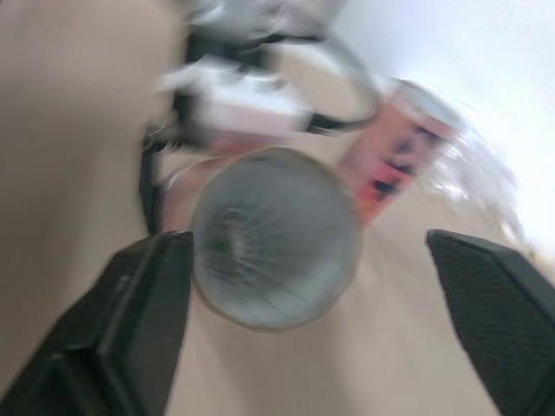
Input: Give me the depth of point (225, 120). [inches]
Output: about 6.4 inches
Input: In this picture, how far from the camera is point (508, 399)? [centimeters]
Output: about 6.9 centimeters
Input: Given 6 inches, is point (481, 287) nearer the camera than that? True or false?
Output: true
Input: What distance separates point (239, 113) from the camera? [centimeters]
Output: about 16.2 centimeters
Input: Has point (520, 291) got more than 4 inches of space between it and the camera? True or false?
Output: false
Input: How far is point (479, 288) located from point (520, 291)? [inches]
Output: about 0.5 inches
